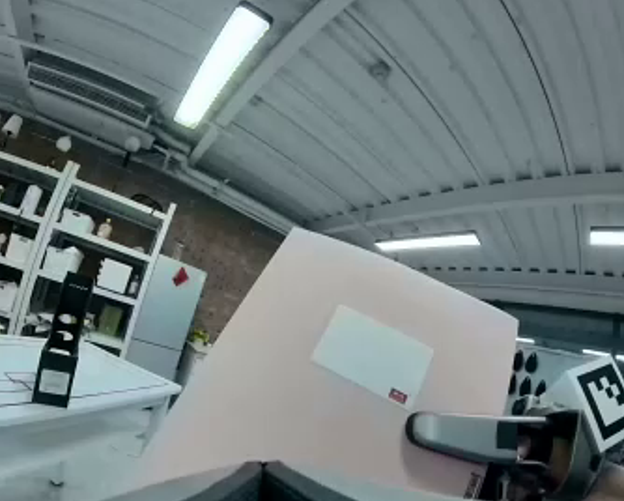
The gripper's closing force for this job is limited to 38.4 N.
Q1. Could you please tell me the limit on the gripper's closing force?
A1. 38.4 N.

Q2. Under 0.4 m from the camera, the spot seen at (x=348, y=393)?
A2. yes

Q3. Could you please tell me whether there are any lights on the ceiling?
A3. Yes, there are lit lights on the ceiling.

Q4. Let me know whether the spot seen at (x=56, y=357) is farther from the camera than 1 m.
A4. no

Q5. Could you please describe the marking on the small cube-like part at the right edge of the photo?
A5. It has a black-and-white square marker pattern on it.

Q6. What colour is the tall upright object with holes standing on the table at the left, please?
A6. Black.

